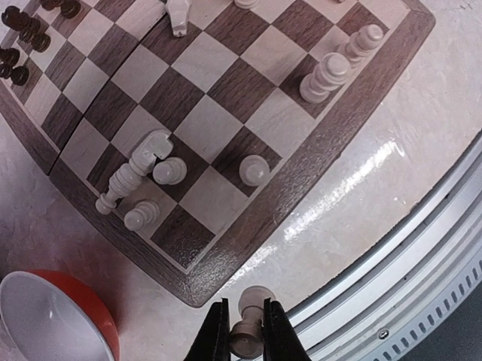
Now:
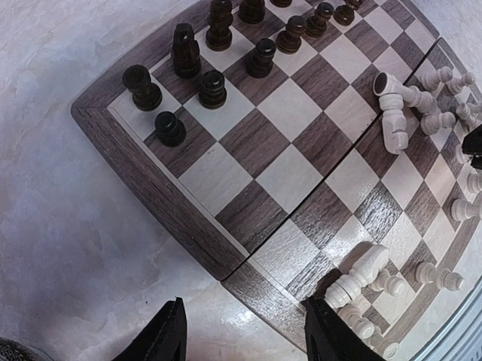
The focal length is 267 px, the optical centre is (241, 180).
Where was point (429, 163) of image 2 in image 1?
[250, 37]
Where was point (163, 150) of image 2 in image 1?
[18, 89]
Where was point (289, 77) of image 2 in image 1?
[92, 8]
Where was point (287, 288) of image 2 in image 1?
[88, 179]
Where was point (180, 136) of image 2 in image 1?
[21, 76]
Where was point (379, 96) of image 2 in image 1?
out of view
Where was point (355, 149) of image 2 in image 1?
[140, 45]
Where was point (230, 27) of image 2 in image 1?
out of view
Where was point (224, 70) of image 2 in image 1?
[52, 21]
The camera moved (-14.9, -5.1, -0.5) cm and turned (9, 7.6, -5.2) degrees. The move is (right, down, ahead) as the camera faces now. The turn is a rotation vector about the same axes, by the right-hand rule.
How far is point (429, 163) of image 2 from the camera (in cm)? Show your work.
Match in image 1: (250, 37)
Lens distortion: too large to triangulate
Depth: about 16.5 cm
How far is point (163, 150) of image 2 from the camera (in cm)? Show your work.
Match in image 1: (18, 89)
Lens distortion: too large to triangulate
Depth: about 14.4 cm
